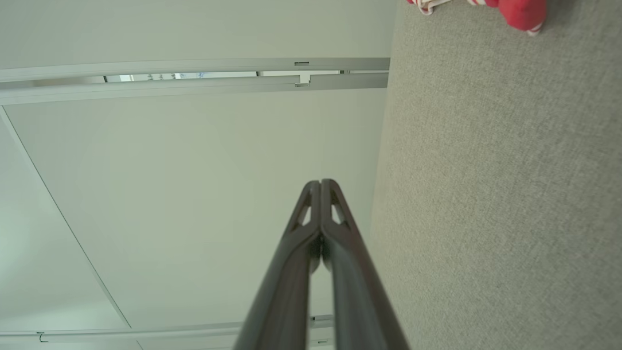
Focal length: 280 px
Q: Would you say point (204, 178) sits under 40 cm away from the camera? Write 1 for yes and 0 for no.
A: 0
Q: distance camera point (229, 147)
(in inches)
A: The depth of point (229, 147) is 31.1 in.
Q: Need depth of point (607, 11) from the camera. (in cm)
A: In this image, the depth of point (607, 11) is roughly 11.1 cm.
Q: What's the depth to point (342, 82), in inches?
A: The range from the camera to point (342, 82) is 28.0 in.
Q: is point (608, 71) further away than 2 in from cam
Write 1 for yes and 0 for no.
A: 1
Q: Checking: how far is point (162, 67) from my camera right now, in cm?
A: Point (162, 67) lies at roughly 65.1 cm from the camera.
